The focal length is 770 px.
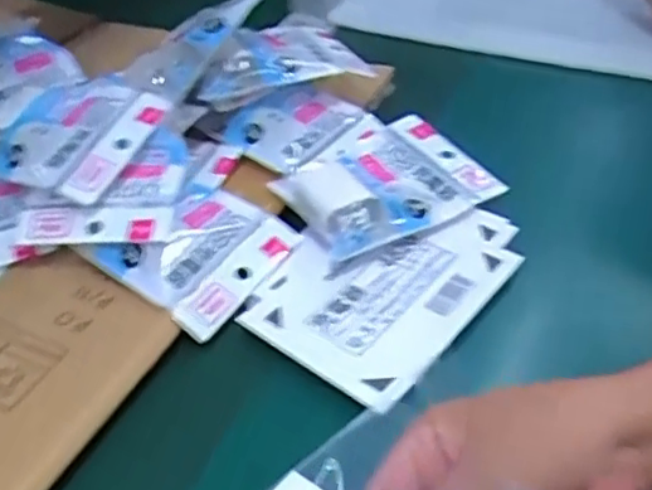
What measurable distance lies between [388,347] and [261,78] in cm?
22.2

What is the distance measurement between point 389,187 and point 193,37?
174mm

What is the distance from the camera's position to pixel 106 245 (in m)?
0.46

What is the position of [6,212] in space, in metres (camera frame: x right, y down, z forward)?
(-0.205, -0.021, 0.493)

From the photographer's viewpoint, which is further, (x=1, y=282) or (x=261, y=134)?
(x=261, y=134)

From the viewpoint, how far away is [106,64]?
77.1 cm

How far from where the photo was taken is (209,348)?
43.6cm

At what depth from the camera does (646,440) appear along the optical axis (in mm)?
318

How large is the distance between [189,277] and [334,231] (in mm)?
95

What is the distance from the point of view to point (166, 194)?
0.47m

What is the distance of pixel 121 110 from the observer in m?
0.50

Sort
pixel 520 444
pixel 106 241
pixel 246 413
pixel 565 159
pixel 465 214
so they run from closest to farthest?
pixel 520 444 < pixel 246 413 < pixel 106 241 < pixel 465 214 < pixel 565 159

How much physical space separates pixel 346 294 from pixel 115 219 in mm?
147

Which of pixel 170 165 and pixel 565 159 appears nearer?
pixel 170 165

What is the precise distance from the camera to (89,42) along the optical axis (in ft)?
2.52

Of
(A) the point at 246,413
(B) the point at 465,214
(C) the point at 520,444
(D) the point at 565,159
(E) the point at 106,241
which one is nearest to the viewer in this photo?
(C) the point at 520,444

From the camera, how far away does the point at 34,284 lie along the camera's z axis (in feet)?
1.53

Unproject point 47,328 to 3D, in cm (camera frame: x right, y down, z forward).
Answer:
(-16.0, 4.8, 44.1)

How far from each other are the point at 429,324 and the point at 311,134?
0.18m

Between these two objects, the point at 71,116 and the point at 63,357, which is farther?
the point at 71,116

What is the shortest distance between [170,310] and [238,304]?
0.04 m

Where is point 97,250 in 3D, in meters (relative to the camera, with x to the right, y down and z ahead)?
(-0.138, 0.003, 0.466)

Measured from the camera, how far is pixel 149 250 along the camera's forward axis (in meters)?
0.46
